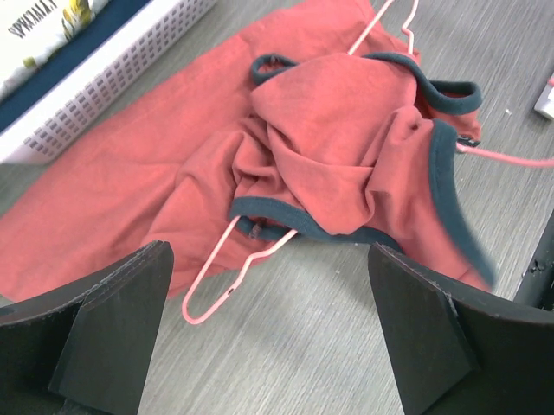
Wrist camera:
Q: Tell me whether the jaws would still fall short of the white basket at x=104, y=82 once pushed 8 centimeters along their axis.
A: Yep
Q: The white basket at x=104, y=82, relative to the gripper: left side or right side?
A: Left
